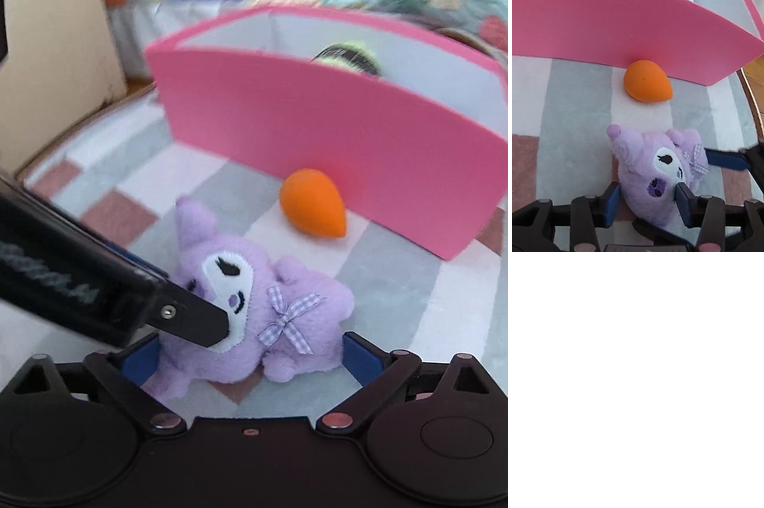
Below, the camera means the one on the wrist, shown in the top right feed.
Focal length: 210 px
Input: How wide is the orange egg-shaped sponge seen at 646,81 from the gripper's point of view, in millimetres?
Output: ~46 mm
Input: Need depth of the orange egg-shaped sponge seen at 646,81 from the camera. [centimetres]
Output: ~19.4 cm
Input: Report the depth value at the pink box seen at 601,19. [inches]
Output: ~5.9 in
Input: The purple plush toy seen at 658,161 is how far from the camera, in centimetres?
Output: ~14.7 cm
